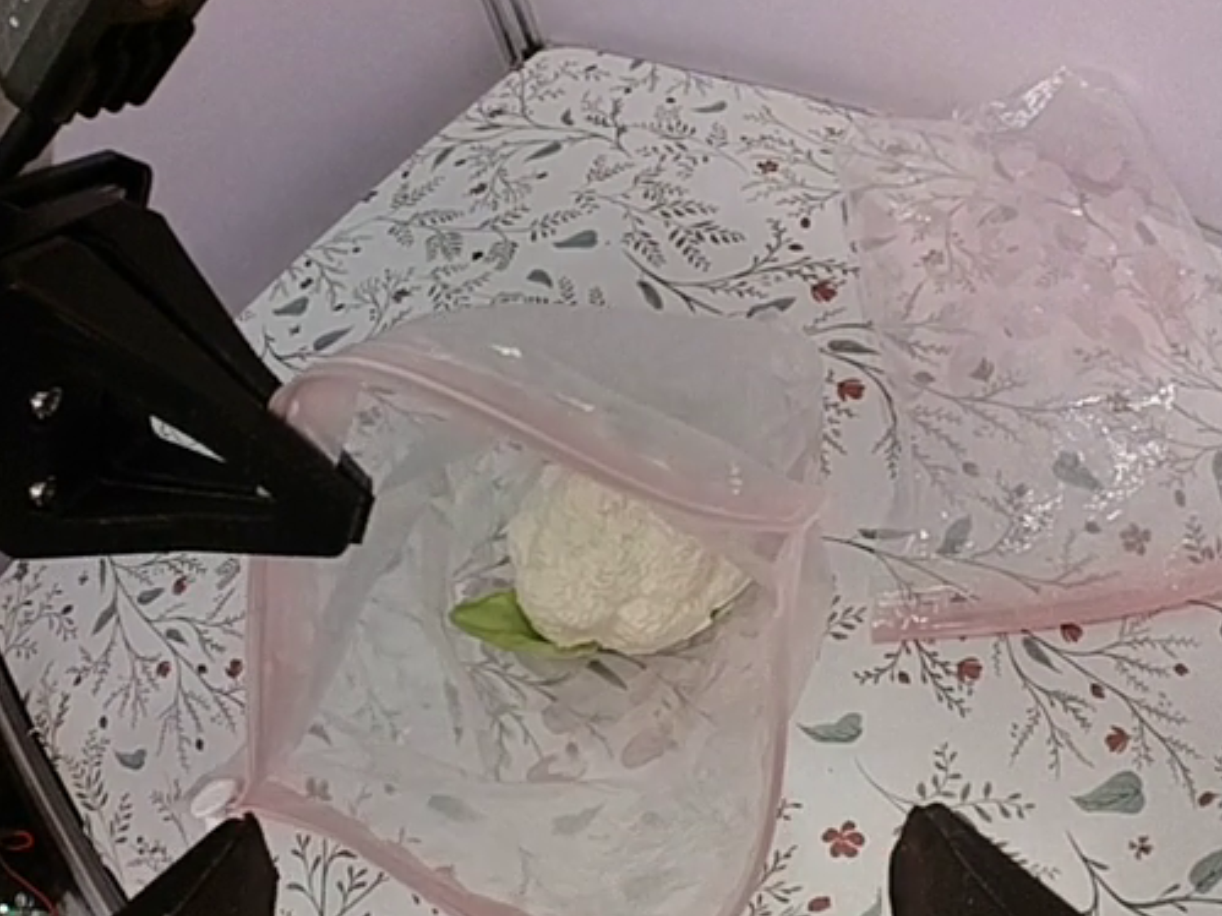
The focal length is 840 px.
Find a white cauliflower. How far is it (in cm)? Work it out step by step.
Position in the image: (608, 576)
Opposite edges: (515, 518), (690, 636)
Size in pixels = √((690 - 515)² + (636 - 518)²) = 211 px
Actual size ≈ 9.7 cm
Depth = focal length · actual size / size in pixels = 840 · 9.7 / 211 = 38.6 cm
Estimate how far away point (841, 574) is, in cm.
37.8
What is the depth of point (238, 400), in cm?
14.1
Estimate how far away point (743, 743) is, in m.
0.345
